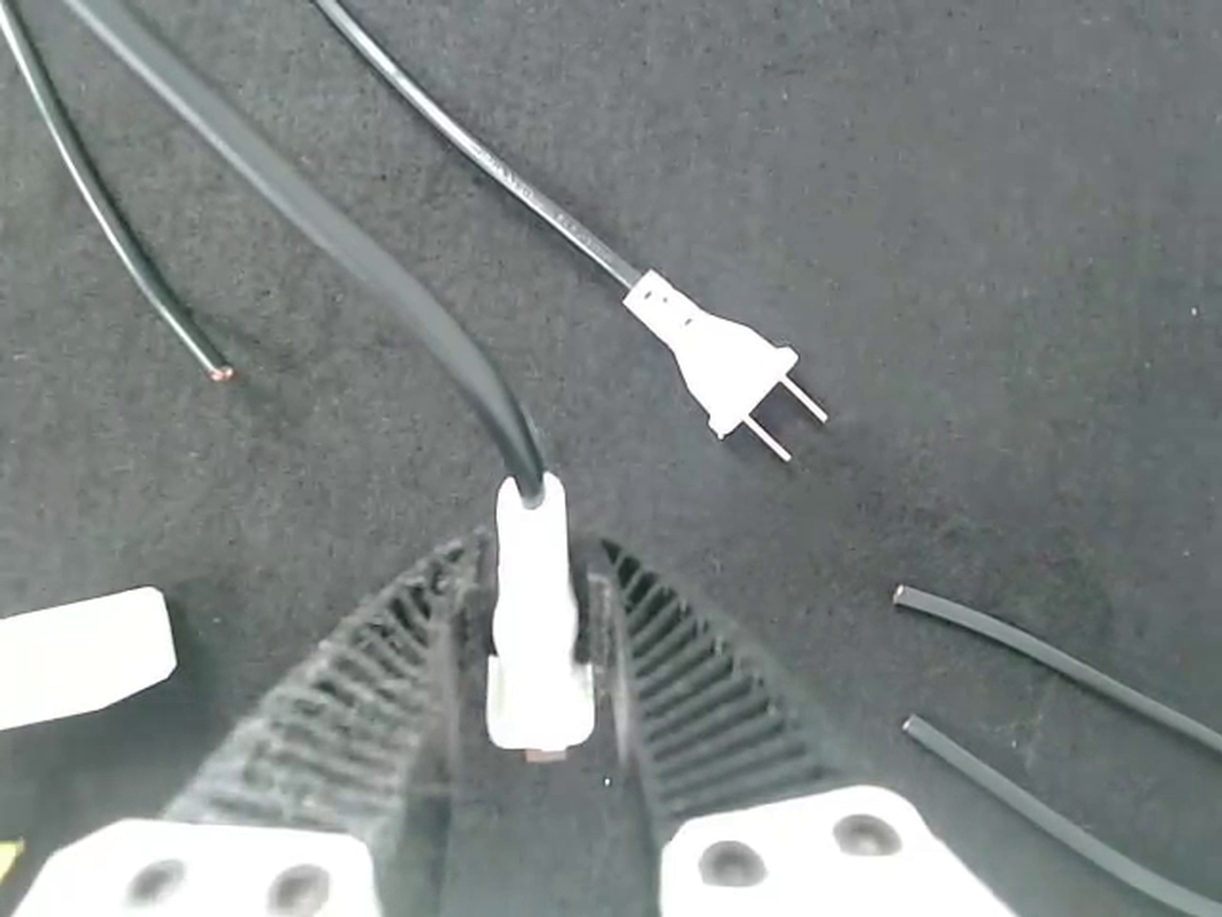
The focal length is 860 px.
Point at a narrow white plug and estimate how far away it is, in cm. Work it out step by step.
Position in the image: (541, 692)
Opposite edges: (541, 503), (541, 751)
Size in pixels = 751 - 503 = 248 px
Real size ≈ 3.3 cm
Distance = focal length × real size / size in pixels = 860 × 3.3 / 248 = 11.4 cm
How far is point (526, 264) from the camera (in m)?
0.205
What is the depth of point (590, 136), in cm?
20.8
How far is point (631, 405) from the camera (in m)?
0.200
